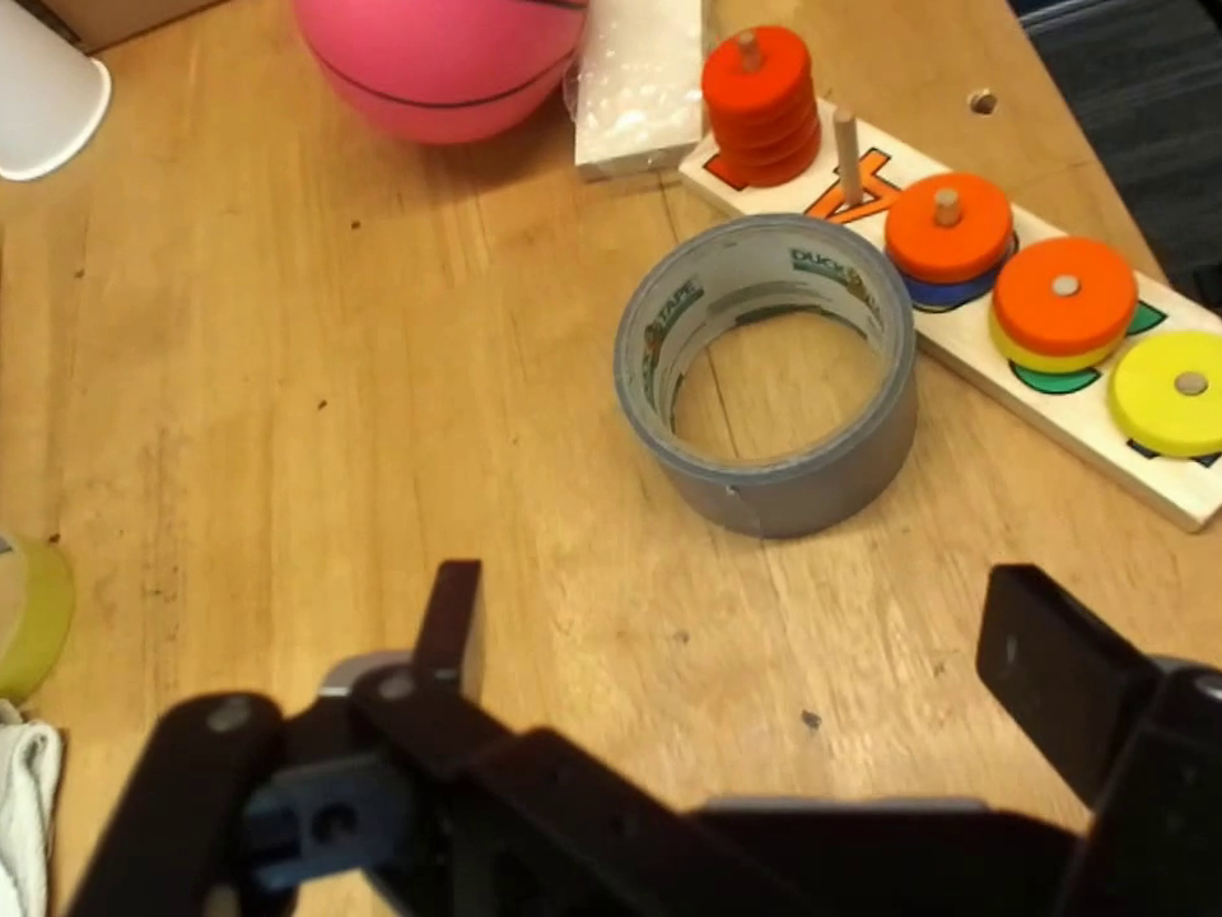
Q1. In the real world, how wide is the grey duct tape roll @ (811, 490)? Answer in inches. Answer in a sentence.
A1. I'd say 3.5 in.

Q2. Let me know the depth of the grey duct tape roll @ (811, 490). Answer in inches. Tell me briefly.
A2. Maybe 10.6 in.

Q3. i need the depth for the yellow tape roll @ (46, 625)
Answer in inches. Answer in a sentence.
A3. That's 15.3 in.

